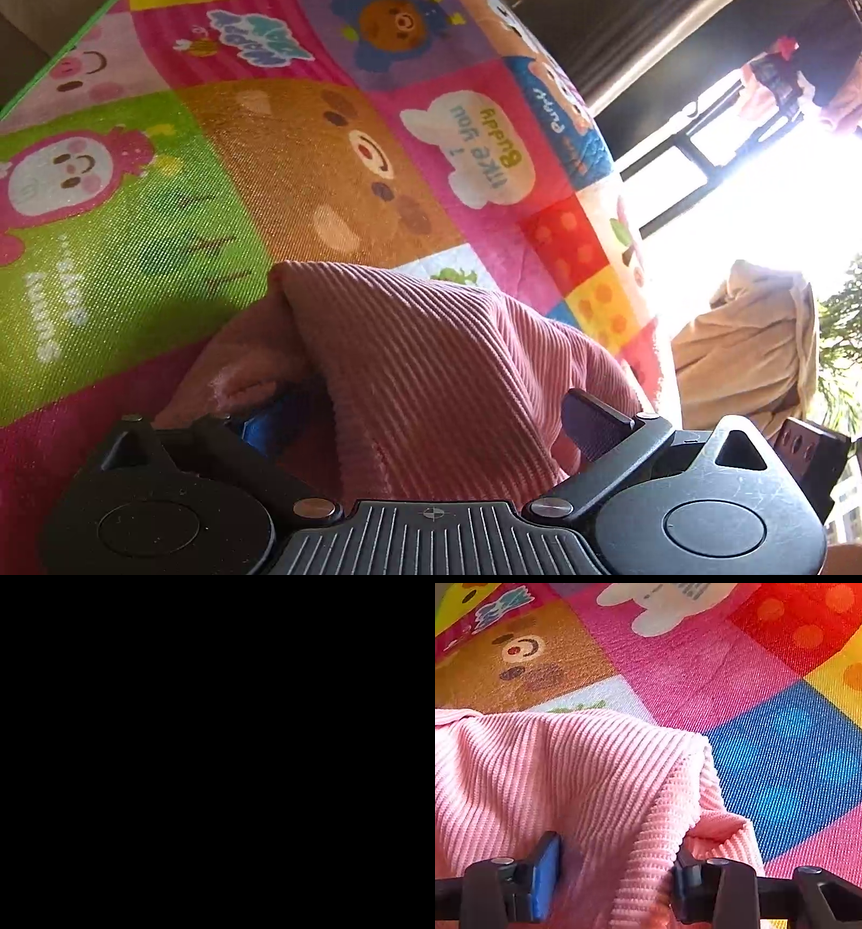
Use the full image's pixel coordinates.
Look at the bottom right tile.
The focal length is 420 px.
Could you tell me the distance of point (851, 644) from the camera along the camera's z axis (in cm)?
25.6

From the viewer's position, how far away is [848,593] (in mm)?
261

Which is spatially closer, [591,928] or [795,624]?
[591,928]

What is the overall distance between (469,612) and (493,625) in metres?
0.182

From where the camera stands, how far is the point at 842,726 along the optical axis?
0.749 ft

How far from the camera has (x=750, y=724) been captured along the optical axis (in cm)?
25.3

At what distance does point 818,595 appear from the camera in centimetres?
27.8

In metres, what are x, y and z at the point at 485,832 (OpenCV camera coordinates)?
(-0.058, 0.028, 0.140)

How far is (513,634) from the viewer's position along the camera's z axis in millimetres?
400

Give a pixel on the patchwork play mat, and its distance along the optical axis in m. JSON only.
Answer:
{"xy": [802, 678], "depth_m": 0.262}

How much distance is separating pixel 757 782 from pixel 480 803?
0.143 meters

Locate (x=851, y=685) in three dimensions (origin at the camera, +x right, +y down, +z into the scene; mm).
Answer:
(131, -44, 243)

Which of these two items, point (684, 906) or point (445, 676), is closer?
point (684, 906)

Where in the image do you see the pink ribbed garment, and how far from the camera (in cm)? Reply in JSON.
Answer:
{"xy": [504, 779], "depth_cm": 14.4}

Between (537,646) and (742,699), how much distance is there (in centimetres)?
20.7

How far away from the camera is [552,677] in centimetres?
33.4

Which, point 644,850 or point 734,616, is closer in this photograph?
point 644,850

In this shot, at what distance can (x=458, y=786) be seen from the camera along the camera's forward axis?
0.148 m

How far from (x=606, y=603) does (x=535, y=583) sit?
0.182 m
